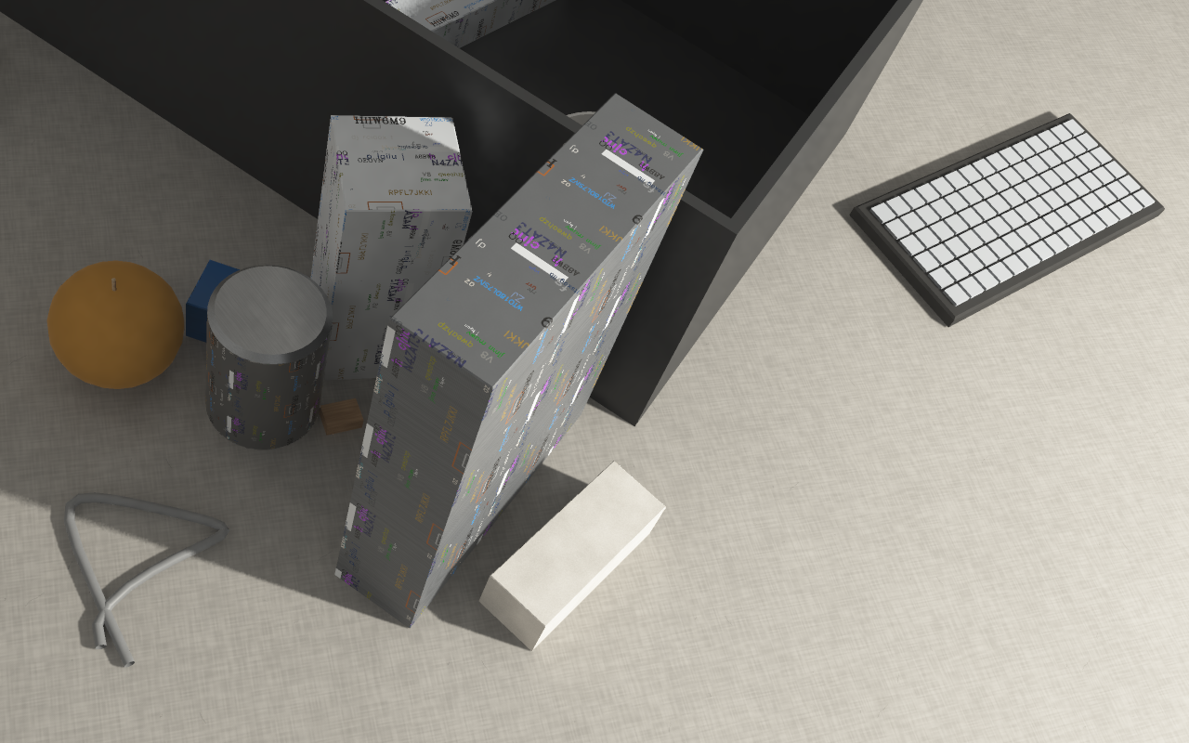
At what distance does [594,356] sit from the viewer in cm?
81.8

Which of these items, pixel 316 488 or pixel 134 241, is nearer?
pixel 316 488

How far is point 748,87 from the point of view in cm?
117.7

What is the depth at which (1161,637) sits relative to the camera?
95.9cm

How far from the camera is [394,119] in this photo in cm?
80.4

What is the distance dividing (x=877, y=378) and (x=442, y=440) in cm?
48.5

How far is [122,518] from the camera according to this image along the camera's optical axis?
81.0 centimetres

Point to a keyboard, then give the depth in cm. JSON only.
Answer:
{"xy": [1005, 216], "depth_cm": 114.7}

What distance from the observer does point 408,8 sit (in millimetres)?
1066

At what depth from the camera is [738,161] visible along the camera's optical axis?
44.14 inches

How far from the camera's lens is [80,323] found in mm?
800

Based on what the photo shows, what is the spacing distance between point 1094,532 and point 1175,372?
0.205 meters

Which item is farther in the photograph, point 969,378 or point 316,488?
point 969,378

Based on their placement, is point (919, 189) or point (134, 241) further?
point (919, 189)

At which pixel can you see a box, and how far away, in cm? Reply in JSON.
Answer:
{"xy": [384, 227], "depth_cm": 77.4}

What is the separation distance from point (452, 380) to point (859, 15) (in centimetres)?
63.3

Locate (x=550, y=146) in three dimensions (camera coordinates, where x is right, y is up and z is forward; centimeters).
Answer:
(-2.7, 13.8, 80.0)

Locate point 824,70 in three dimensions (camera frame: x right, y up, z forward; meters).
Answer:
(0.200, 0.262, 1.138)

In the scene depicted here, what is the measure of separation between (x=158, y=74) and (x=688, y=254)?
0.435 meters
